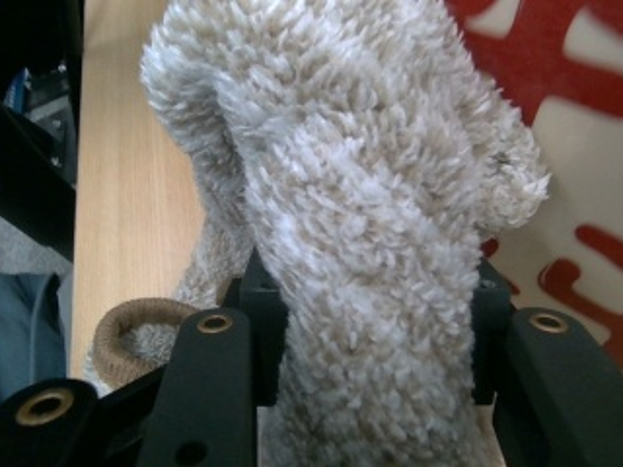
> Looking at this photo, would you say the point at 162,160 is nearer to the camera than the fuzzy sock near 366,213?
No.
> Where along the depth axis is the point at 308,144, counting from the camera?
About 7.1 cm.
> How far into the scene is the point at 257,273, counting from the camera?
About 8.2 cm.
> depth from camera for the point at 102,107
About 25.6 cm.
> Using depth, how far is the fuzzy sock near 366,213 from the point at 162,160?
About 18.1 cm.
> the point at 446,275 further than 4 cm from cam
Yes.
